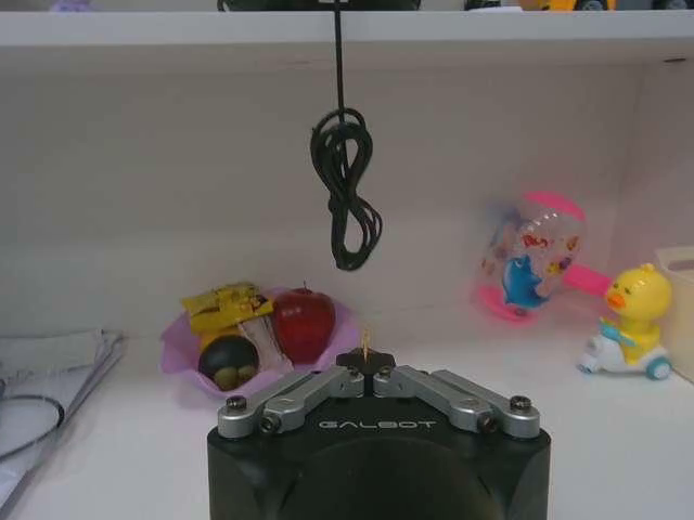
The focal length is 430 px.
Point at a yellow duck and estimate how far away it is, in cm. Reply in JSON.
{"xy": [628, 321], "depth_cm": 43.8}
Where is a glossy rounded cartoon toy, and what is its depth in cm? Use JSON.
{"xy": [534, 261], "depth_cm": 52.6}
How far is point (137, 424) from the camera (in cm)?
41.6
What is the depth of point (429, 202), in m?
0.575
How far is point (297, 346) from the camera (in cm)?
47.7
